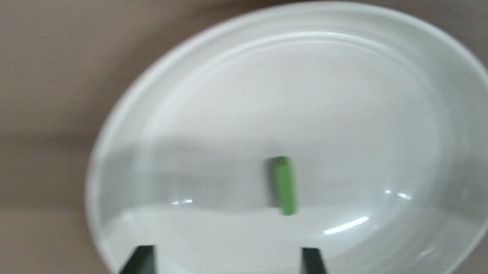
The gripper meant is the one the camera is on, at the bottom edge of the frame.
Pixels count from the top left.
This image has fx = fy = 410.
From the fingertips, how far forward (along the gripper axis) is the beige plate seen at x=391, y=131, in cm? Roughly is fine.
4 cm
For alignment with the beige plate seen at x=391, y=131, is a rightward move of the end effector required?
yes
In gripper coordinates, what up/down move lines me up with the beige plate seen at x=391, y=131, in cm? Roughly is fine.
up 5 cm
